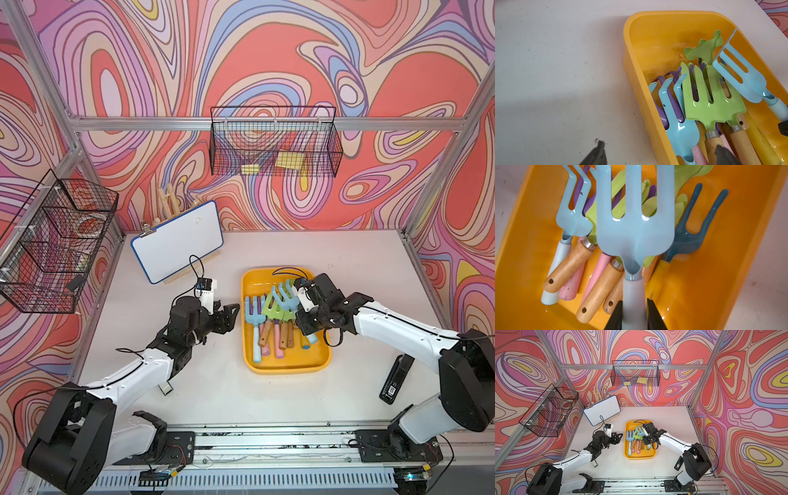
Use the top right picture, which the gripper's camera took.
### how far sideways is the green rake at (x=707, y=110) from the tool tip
Right 7.0 cm.

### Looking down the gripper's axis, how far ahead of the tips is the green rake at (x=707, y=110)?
12.4 cm.

